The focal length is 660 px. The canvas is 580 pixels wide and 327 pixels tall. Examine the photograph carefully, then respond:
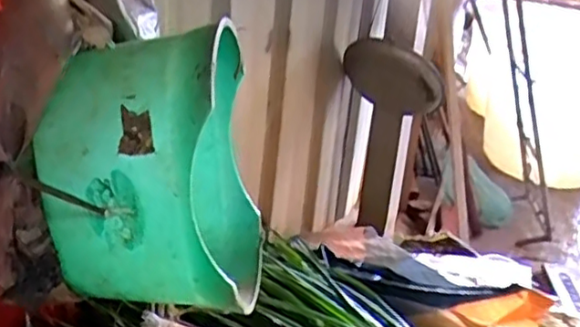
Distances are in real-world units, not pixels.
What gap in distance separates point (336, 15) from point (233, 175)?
2.448 feet

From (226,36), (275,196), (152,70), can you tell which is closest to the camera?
(152,70)

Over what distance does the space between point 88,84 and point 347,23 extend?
39.54 inches

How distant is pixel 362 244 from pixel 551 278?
157.9 cm

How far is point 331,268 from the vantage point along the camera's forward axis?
1.115m

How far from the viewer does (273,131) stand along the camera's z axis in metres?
1.338

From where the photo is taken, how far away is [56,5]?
2.026ft

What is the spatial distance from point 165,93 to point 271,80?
2.204 feet

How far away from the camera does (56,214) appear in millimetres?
652

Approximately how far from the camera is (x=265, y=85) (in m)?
1.258

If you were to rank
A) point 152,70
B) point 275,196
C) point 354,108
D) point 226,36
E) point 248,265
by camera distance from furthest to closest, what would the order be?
point 354,108 → point 275,196 → point 248,265 → point 226,36 → point 152,70

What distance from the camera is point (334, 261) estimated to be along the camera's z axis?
1134mm

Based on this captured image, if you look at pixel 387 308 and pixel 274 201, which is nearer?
pixel 387 308

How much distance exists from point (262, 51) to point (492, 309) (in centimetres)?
60.0

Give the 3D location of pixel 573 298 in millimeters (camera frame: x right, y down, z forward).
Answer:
(1047, 498, 2434)

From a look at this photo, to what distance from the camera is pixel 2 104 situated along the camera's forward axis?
624 millimetres

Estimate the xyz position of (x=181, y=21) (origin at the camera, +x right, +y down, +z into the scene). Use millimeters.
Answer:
(-168, -219, 1020)

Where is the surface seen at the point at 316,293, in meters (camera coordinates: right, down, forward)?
(0.037, 0.177, 0.901)

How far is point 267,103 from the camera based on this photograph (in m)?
1.293

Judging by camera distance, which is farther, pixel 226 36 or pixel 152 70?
pixel 226 36

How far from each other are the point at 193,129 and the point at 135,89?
0.235 feet

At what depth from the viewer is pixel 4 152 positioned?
0.650m

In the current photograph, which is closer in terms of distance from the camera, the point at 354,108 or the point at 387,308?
the point at 387,308
